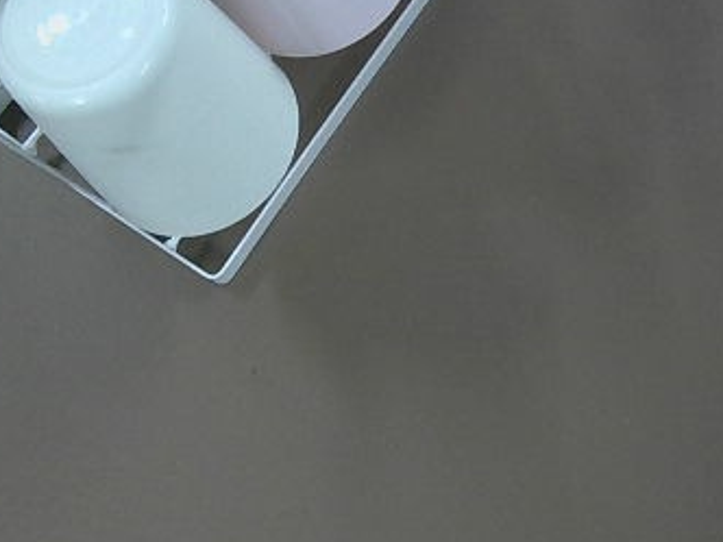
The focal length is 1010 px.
Quick one: depth of the surface at x=462, y=142? Answer: The camera is 42.9 cm from the surface at x=462, y=142.
Give an estimate of the distance between the surface at x=475, y=127 and the surface at x=46, y=358. Answer: About 20.6 cm apart.
Would you say the surface at x=188, y=131 is behind the surface at x=569, y=384, depth-wise, from the camera's view? Answer: no
The surface at x=462, y=142 from the surface at x=188, y=279, distance? Answer: I get 13.0 cm.
Can you tell how far the surface at x=475, y=127 is from the camera? Answer: Roughly 42.9 cm.
For this image, determine the depth of the surface at x=290, y=247. Answer: The surface at x=290, y=247 sits about 43.1 cm away.
